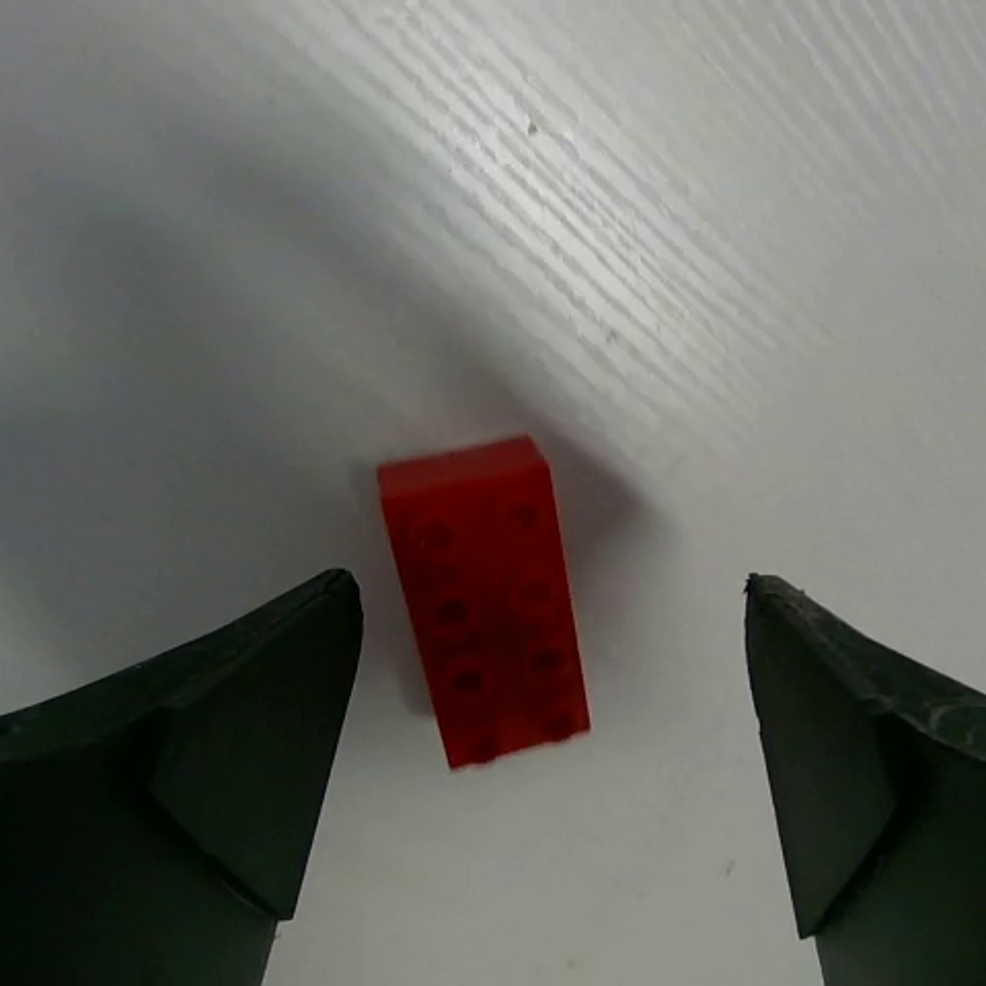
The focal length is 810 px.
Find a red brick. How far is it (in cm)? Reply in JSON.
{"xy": [481, 600], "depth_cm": 15.6}
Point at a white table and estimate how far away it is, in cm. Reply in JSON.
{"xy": [964, 309], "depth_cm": 18.3}
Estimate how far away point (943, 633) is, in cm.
21.7
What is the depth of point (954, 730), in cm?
7.6
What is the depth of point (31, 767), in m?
0.06
